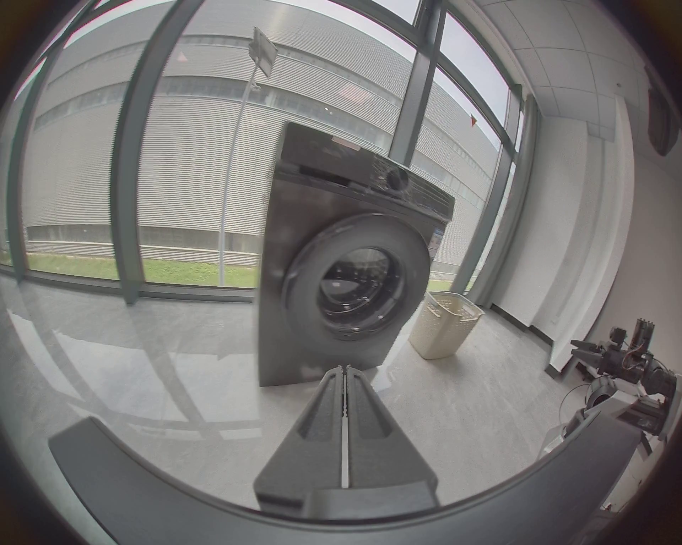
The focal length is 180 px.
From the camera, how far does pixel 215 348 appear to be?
0.685 meters

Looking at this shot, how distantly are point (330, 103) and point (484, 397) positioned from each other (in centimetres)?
183.8

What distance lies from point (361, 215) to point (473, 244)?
2048 mm

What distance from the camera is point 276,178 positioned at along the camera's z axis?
328 millimetres

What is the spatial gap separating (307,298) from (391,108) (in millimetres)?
1269

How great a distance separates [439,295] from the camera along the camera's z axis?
109.1cm

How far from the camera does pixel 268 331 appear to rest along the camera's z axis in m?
0.485

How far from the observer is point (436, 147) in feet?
3.634

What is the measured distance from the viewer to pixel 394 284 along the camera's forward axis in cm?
61.9

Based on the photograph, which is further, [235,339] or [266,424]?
[235,339]

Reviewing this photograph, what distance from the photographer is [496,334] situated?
146.2 cm

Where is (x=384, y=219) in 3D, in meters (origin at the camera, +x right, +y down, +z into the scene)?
(0.114, -0.135, 0.458)

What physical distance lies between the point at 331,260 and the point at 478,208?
203.6 centimetres

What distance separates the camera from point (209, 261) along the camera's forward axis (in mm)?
921

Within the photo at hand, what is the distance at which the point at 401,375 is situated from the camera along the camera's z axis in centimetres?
83.1

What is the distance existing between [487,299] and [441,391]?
1922 mm

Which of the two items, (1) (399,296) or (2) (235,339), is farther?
(2) (235,339)

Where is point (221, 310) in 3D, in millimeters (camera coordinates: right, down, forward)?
(-661, 216, 910)

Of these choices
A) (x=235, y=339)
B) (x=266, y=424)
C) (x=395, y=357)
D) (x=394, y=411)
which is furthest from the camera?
(x=395, y=357)

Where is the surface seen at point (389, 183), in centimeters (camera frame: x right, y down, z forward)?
(12.2, -21.7, 42.0)

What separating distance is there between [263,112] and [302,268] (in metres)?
0.891

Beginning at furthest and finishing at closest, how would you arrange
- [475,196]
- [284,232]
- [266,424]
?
[475,196] > [266,424] > [284,232]

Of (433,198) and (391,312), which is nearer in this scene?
(433,198)
